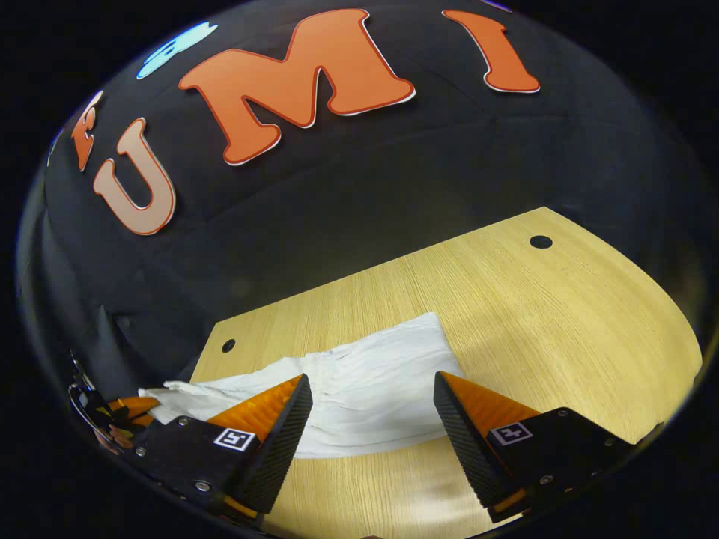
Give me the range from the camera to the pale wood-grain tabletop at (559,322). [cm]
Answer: ~27.2 centimeters
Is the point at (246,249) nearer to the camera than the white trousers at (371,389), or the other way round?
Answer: The white trousers at (371,389)
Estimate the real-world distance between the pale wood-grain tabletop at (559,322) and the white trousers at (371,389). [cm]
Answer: ~31.5 centimeters
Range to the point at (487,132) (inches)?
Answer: ~13.8 inches
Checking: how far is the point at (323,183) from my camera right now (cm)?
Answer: ~42.4 centimeters
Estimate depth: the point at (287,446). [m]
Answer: ~0.079 meters
